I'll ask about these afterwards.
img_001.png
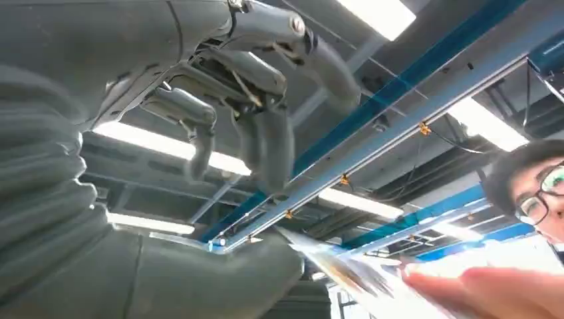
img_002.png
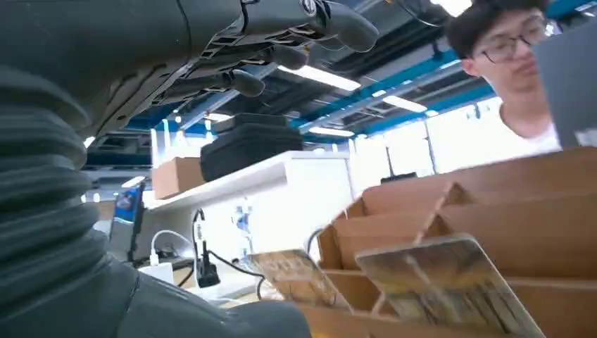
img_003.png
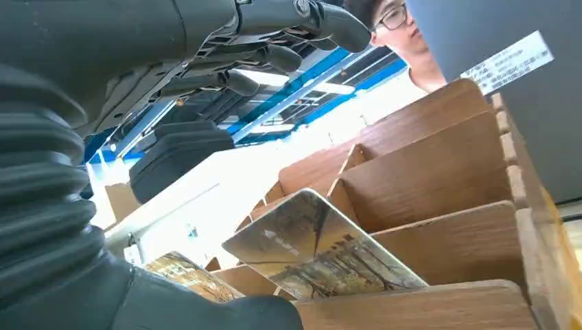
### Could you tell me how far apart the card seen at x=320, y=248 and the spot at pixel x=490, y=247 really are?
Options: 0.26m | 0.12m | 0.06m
0.06m

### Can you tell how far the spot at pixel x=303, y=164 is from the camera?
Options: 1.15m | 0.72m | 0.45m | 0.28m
0.28m

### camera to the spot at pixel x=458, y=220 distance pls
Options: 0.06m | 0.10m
0.10m

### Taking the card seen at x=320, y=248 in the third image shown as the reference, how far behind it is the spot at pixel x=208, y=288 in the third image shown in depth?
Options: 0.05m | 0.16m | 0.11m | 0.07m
0.05m

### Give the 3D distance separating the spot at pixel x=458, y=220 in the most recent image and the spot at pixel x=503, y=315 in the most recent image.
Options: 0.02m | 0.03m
0.03m

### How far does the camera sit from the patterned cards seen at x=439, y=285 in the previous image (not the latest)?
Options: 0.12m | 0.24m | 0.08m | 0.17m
0.12m

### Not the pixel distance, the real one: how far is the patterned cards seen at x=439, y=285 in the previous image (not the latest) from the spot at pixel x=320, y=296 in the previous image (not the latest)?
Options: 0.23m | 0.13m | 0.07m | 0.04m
0.07m

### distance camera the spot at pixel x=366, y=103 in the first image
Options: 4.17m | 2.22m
2.22m

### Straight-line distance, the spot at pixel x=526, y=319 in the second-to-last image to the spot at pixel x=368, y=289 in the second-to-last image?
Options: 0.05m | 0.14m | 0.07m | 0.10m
0.10m

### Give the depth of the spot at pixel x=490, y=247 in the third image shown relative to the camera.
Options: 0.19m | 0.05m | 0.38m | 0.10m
0.10m

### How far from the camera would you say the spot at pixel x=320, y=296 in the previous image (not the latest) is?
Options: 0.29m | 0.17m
0.17m

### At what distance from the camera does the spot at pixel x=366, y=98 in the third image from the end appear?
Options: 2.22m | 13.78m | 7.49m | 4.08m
2.22m

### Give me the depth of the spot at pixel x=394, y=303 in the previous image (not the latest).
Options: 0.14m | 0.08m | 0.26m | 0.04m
0.14m

